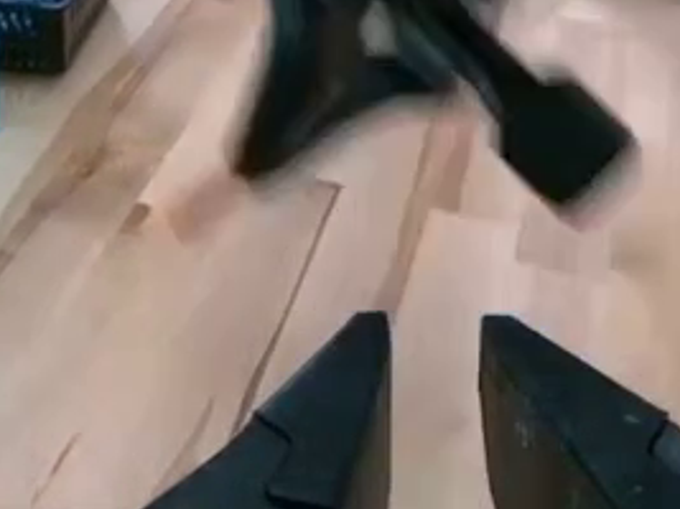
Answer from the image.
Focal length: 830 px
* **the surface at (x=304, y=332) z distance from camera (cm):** 34.4
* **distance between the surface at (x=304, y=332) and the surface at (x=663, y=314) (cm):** 15.9
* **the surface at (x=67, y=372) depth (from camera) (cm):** 32.4
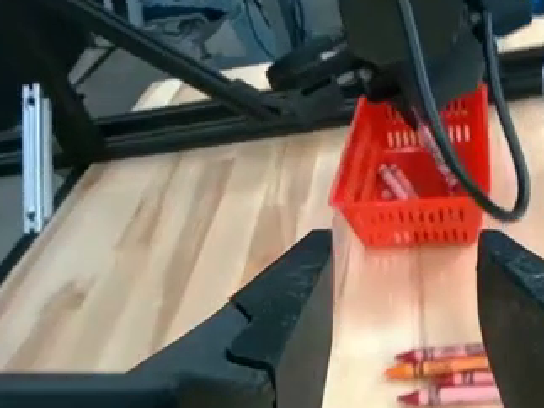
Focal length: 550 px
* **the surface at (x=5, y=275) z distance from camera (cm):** 54.1
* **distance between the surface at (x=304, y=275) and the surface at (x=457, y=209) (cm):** 31.0
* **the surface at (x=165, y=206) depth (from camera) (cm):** 55.3
